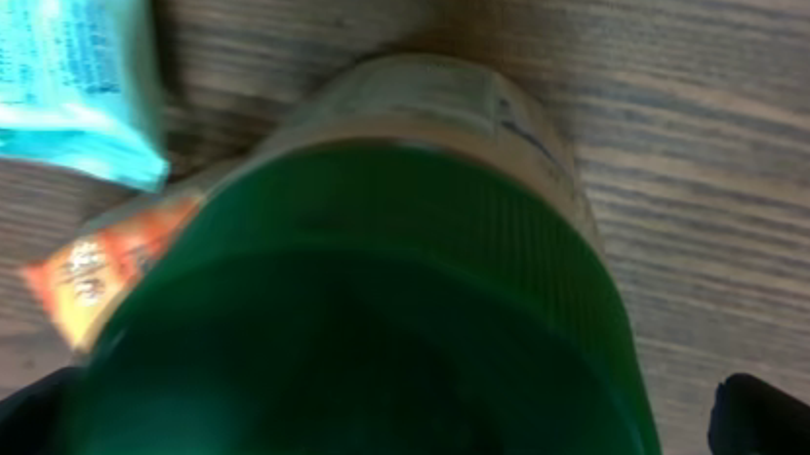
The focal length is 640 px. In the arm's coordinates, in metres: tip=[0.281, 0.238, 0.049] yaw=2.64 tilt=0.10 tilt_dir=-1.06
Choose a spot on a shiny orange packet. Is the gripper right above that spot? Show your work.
Shiny orange packet: pixel (81, 282)
Spot straight below the gripper: (434, 230)
Gap right in the picture ≈ -0.076 m
Gap up in the picture ≈ -0.005 m
Picture right, in the arm's axes = (cos(yaw), sin(yaw)) = (cos(2.64), sin(2.64)) = (-0.877, 0.481)
Picture up, in the arm's axes = (-sin(yaw), cos(yaw)) = (-0.481, -0.877)
Move = gap right × picture right + gap up × picture up = -0.076 × (-0.877, 0.481) + (-0.005) × (-0.481, -0.877) = (0.069, -0.032) m
Target = tip + move = (0.281, 0.238) + (0.069, -0.032) = (0.350, 0.206) m
Length of the move = √(0.069² + (-0.032)²) = 0.076 m
Lined up (within 0.02 m)? 0.076 ≥ 0.02, so no
